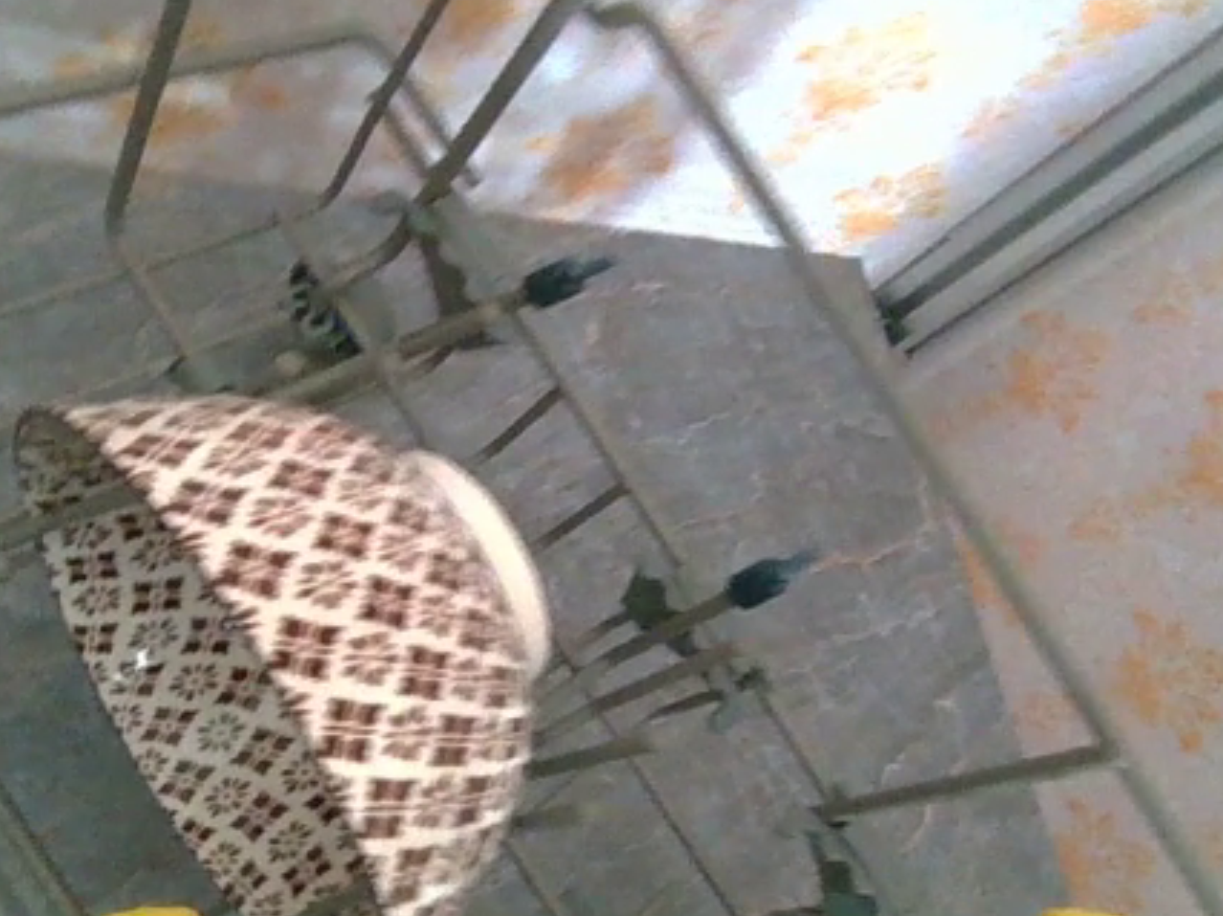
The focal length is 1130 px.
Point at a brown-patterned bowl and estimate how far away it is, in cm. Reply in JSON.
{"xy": [305, 653], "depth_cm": 15.0}
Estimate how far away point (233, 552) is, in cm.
15.0
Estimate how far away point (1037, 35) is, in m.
0.38
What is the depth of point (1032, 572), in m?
0.51
